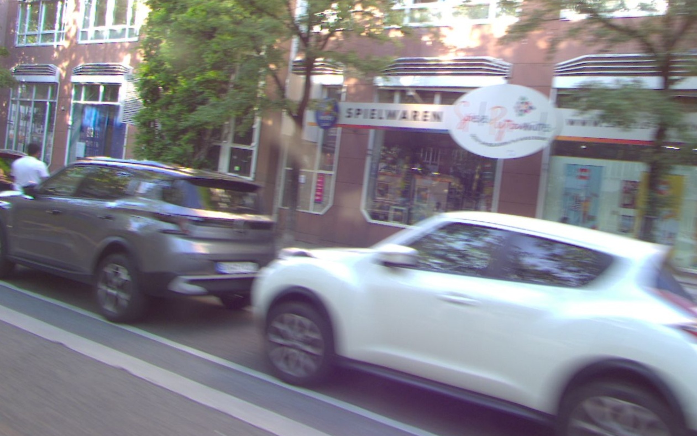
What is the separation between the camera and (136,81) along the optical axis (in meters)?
19.5

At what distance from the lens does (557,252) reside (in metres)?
3.54

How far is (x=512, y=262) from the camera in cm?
368

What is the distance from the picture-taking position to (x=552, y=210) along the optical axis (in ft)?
40.5

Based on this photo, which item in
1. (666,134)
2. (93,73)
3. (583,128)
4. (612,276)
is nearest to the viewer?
(612,276)

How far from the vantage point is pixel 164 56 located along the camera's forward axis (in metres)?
16.9

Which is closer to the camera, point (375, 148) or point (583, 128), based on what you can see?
point (583, 128)

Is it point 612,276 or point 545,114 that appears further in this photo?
point 545,114

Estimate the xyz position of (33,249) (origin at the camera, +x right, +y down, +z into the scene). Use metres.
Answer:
(-3.63, 0.36, 6.90)

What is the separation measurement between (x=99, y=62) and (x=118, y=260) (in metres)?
19.7

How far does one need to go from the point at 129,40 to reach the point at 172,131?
6.99 meters

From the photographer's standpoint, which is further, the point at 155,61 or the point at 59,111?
the point at 59,111

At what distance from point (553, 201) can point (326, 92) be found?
24.1ft

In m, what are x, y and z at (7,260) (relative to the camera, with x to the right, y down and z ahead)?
(-4.15, 0.50, 7.33)

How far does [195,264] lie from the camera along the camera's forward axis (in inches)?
227

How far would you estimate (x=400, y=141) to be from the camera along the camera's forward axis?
1627 cm

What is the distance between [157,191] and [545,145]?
778cm

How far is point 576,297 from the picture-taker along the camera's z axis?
11.2 feet

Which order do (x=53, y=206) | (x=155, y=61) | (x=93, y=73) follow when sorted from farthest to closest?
1. (x=93, y=73)
2. (x=155, y=61)
3. (x=53, y=206)

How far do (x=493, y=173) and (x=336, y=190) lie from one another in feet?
15.4

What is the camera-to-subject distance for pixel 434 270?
401cm

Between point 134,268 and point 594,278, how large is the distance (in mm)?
4435

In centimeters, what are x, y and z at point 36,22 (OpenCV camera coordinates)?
(-1453, -886, 2773)
